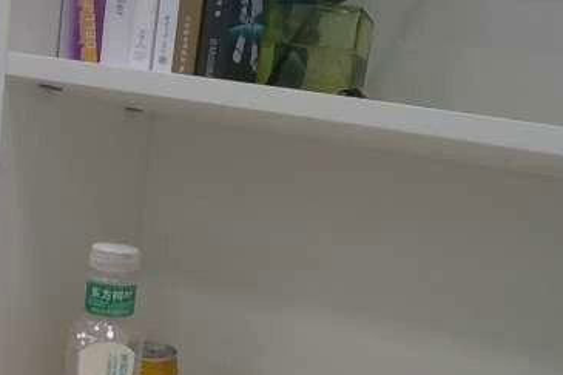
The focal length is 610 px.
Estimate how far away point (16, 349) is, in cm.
55.6
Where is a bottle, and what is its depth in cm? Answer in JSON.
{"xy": [102, 340], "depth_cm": 49.8}
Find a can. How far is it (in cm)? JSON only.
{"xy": [158, 369], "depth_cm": 58.9}
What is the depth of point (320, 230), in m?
0.673
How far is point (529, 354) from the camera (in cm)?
63.4
